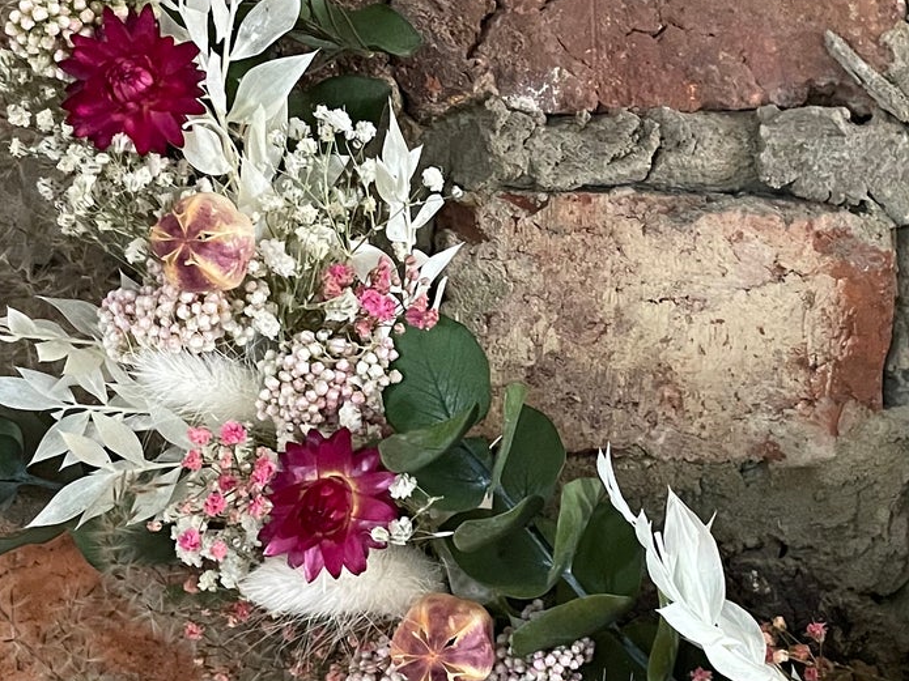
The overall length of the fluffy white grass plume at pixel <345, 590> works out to 6.8 centimetres.
